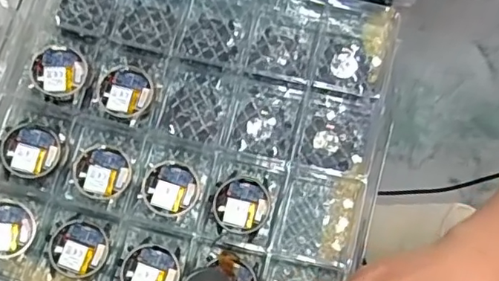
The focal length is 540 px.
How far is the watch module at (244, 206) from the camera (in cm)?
42.5
